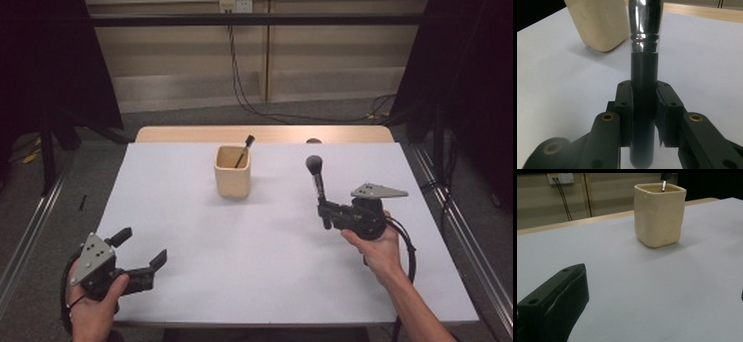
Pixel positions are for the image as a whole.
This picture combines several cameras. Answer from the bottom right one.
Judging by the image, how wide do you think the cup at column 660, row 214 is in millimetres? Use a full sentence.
Side to side, the width of the cup at column 660, row 214 is about 96 mm.
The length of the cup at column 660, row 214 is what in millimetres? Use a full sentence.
The physical length of the cup at column 660, row 214 comes to roughly 134 mm.
